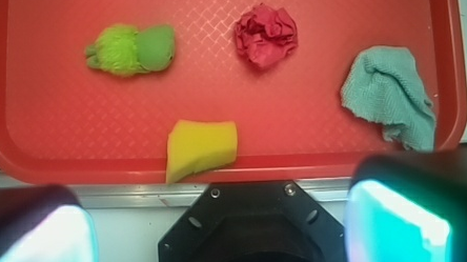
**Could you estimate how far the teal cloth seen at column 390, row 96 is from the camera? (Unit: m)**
~0.277 meters.

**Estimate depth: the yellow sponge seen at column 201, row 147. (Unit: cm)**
~27.3 centimeters.

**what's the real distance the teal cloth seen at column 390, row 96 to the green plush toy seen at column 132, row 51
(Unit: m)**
~0.211 meters.

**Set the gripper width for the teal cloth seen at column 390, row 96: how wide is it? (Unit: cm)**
~7.1 centimeters.

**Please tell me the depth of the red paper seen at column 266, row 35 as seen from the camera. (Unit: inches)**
~10.3 inches.

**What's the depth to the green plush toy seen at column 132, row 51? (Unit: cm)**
~27.6 centimeters.

